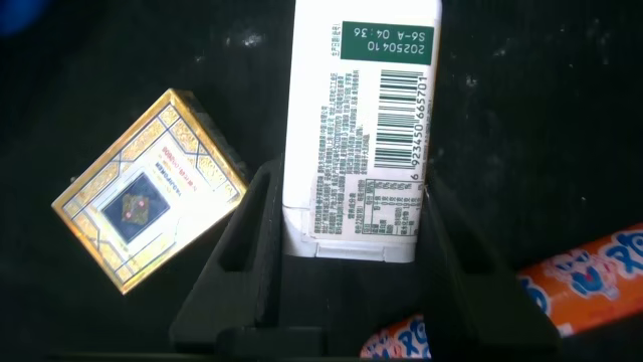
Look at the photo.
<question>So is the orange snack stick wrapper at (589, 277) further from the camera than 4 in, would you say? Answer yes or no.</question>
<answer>yes</answer>
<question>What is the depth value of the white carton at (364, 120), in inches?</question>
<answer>Somewhere near 4.1 in.</answer>
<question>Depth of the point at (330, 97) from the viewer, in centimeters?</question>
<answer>It's roughly 10.4 cm from the lens.</answer>
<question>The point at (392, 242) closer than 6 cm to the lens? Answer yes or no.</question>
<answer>no</answer>
